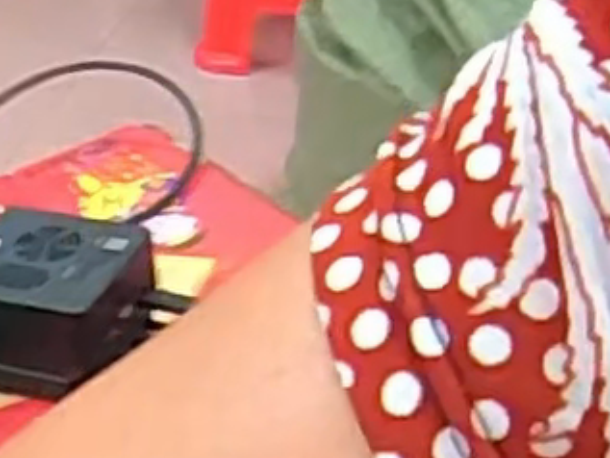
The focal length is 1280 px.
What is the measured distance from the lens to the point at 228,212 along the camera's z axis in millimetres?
660

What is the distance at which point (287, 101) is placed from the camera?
4.980ft

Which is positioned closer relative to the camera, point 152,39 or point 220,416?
point 220,416

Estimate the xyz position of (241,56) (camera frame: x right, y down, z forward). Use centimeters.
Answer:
(-7.9, -21.4, 158.8)

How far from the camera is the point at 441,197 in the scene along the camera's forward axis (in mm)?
173

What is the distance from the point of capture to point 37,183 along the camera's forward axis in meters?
0.69

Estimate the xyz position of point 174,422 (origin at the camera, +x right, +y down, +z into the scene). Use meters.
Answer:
(-0.018, 0.027, 0.181)

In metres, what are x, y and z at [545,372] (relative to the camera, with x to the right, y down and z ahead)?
(0.029, 0.017, 0.162)

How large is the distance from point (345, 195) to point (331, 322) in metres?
0.03

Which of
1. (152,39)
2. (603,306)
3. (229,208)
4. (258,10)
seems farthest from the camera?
(152,39)

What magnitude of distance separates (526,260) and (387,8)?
2.923 ft

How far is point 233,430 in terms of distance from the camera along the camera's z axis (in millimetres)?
174

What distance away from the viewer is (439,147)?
7.09 inches

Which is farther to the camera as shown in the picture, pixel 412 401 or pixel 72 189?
pixel 72 189

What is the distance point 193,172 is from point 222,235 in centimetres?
6.3

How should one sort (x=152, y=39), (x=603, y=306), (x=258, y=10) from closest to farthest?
(x=603, y=306) < (x=258, y=10) < (x=152, y=39)

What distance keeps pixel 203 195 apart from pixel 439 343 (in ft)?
1.69

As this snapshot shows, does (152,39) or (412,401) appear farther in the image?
(152,39)

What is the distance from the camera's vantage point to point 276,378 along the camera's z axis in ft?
0.57

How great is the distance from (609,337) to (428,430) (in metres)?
0.03

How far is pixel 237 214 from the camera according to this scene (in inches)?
25.86

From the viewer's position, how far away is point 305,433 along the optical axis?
0.17m
